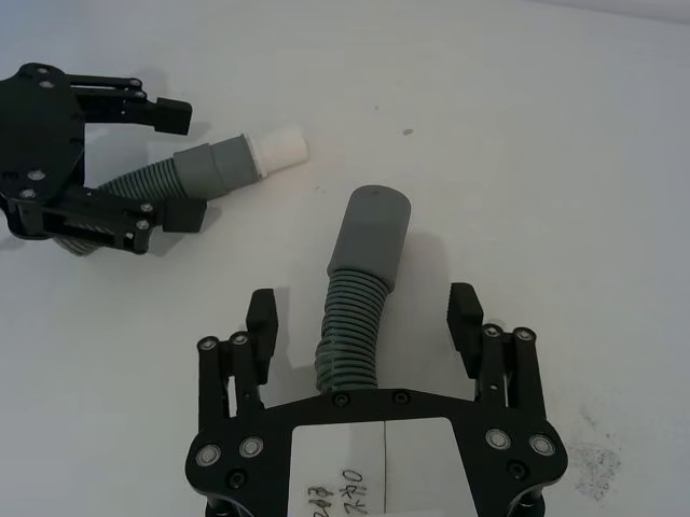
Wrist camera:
- does the hose at (367, 240) sit closer to the lens than the spot at pixel (349, 70) does
(yes/no)
= Yes
- What is the distance between the camera and the spot at pixel (643, 292), in inches? Leave out the unit.
= 6.3
